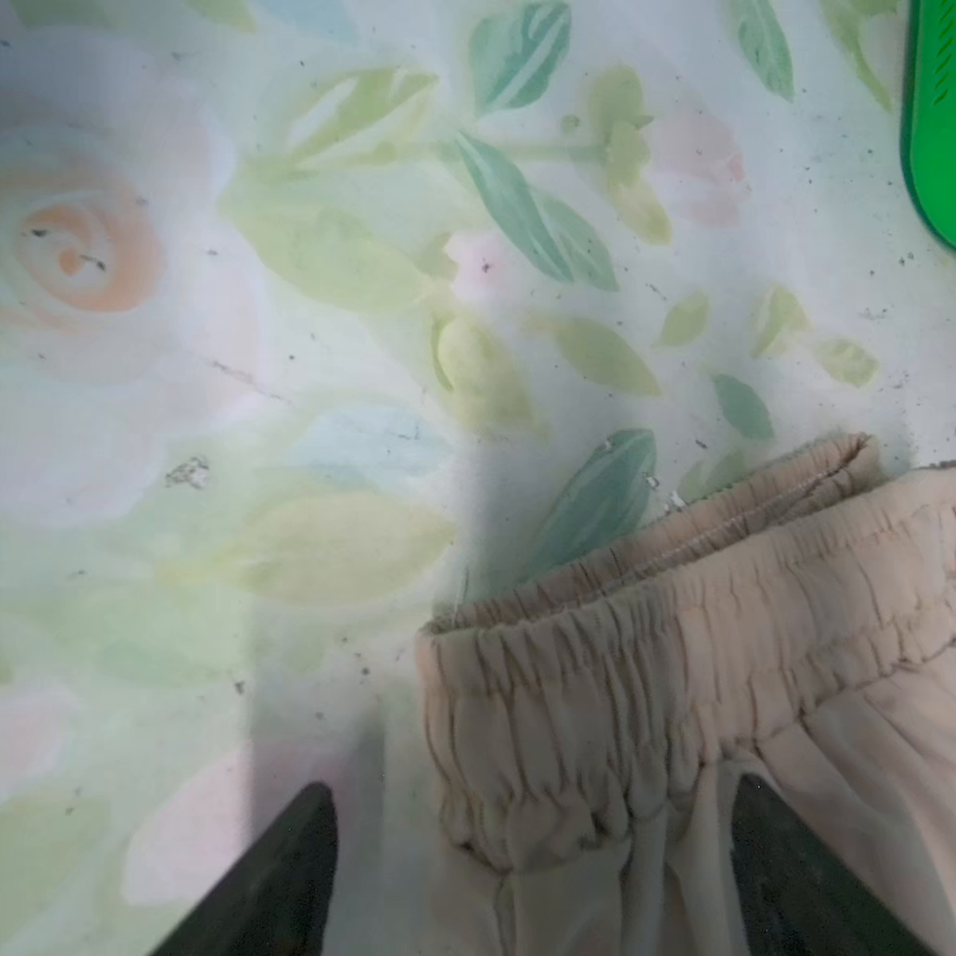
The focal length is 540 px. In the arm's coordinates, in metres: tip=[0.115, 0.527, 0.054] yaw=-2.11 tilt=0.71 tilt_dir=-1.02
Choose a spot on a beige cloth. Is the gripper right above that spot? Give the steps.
Beige cloth: at (801, 635)
Where the gripper would land: (461, 746)
Offset right in the picture: about 0.098 m
Offset up in the picture: about 0.020 m
Picture right, in the arm's axes = (cos(yaw), sin(yaw)) = (cos(-2.11), sin(-2.11)) = (-0.513, -0.858)
Picture up, in the arm's axes = (-sin(yaw), cos(yaw)) = (0.858, -0.513)
Move = offset right * picture right + offset up * picture up = 0.098 * (-0.513, -0.858) + 0.020 * (0.858, -0.513) = (-0.033, -0.094) m
Goal = tip + move = (0.115, 0.527) + (-0.033, -0.094) = (0.082, 0.433) m
Distance to move = sqrt((-0.033)^2 + (-0.094)^2) = 0.100 m
Lined up (within 0.02 m)? 0.100 >= 0.02, so no
